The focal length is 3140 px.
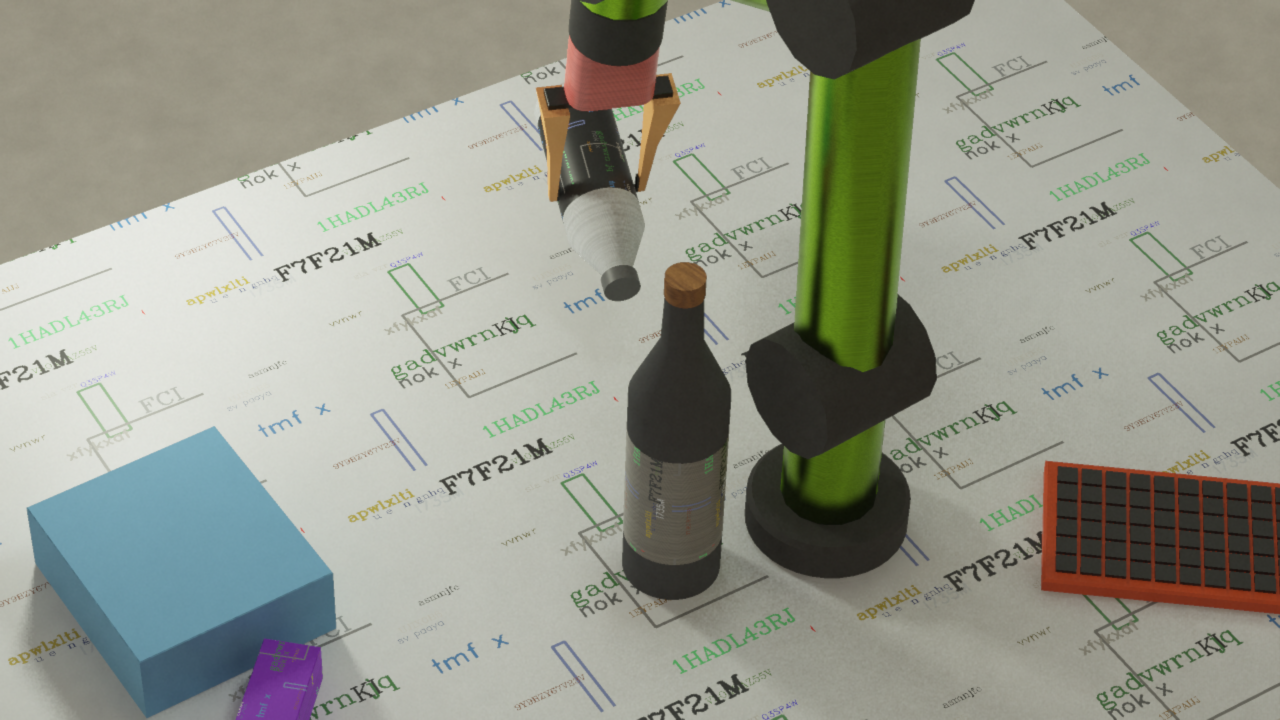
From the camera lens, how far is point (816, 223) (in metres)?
2.213

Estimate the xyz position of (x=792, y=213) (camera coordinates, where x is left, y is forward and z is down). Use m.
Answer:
(-0.132, 2.718, -0.127)

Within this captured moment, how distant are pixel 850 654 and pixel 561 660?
21.7 centimetres

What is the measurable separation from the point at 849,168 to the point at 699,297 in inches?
5.64

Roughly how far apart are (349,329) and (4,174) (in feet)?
4.360

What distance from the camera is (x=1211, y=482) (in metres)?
2.476

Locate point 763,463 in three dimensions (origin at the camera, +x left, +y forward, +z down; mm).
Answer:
(-96, 2452, 81)

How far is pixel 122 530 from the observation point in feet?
7.692

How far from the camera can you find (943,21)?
2.098m

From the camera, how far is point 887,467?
2453 mm

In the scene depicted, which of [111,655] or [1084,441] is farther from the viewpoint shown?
[1084,441]

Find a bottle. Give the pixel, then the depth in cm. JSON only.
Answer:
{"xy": [676, 451], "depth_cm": 228.1}

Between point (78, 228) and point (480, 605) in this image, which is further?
point (78, 228)

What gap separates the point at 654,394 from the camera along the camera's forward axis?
2.262 m

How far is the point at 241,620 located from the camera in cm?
229.2

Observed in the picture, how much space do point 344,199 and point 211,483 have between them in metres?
0.412

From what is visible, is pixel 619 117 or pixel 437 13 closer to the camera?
pixel 619 117

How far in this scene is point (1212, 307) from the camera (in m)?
2.646
